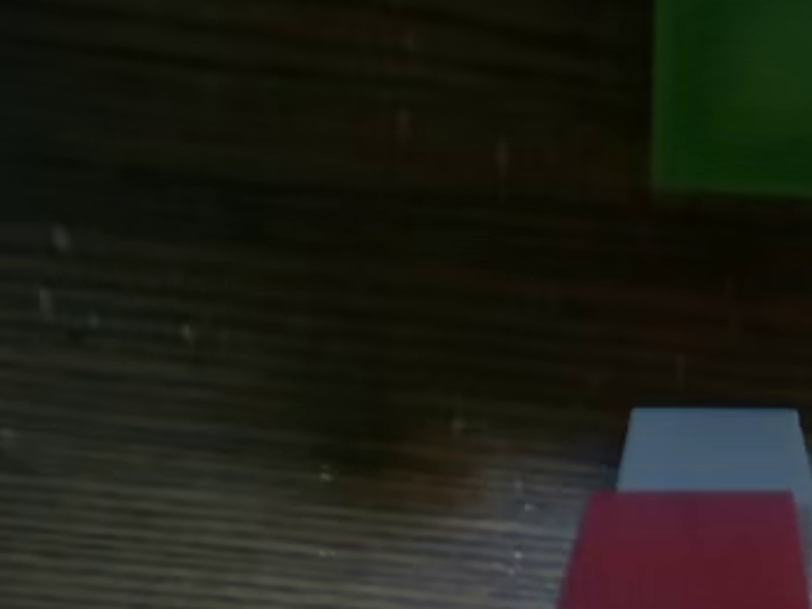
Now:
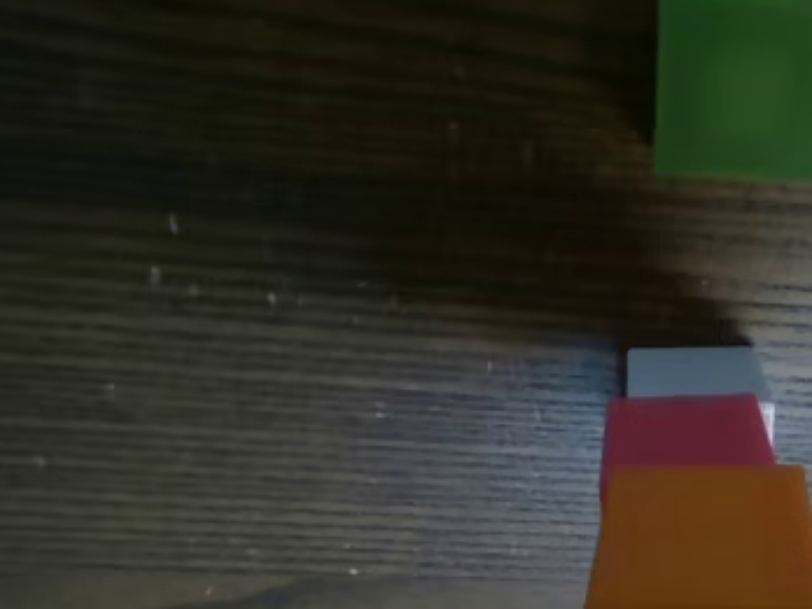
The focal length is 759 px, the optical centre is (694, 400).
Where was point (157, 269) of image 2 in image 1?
[47, 293]
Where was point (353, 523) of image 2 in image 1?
[300, 601]
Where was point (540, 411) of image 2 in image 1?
[522, 481]
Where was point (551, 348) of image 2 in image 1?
[535, 404]
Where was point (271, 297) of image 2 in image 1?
[187, 332]
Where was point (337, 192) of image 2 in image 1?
[259, 202]
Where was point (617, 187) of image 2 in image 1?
[618, 201]
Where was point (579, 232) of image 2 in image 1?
[569, 258]
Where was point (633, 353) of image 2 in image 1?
[637, 415]
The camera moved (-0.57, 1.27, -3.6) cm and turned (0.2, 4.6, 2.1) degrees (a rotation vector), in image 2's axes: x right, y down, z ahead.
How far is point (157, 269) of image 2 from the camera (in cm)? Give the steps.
Match in image 1: (47, 293)
Lens distortion: too large to triangulate
Depth: about 13.9 cm
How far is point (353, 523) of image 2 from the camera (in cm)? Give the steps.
Match in image 1: (300, 601)
Lens distortion: small
With the camera's turn undone = (300, 601) rotated by (-0.2, -4.6, -2.1) degrees = (227, 629)
Disparity in x = 227 - 353 = -126 px
Pixels from centre = 227 - 694 = -467 px
Depth = (focal length * move right - pixels from centre * move ahead) / disparity = (759 * (-0.57) - (-467) * (-3.6)) / (-126) = (-432.63 - 1681.2) / (-126) = -2113.83 / (-126) = 16.8 cm
